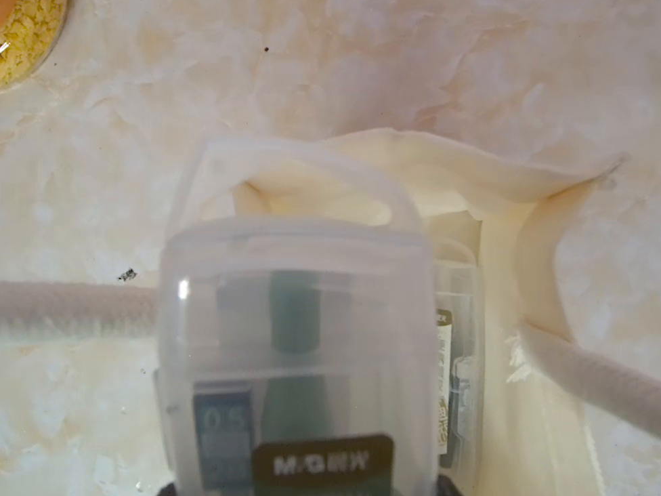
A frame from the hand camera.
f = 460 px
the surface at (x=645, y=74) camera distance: 28.9 cm.
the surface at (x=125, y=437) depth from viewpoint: 29.0 cm.
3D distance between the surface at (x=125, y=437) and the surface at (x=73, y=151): 18.4 cm.
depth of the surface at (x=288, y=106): 30.2 cm.
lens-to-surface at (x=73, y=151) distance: 30.9 cm.
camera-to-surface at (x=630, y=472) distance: 27.0 cm.
